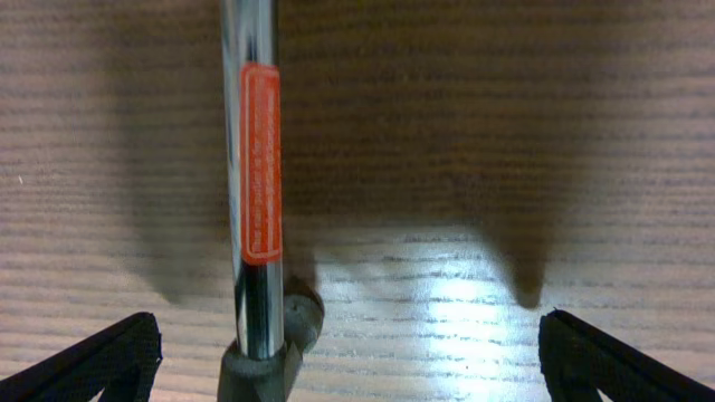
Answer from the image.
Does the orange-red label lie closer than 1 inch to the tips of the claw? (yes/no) no
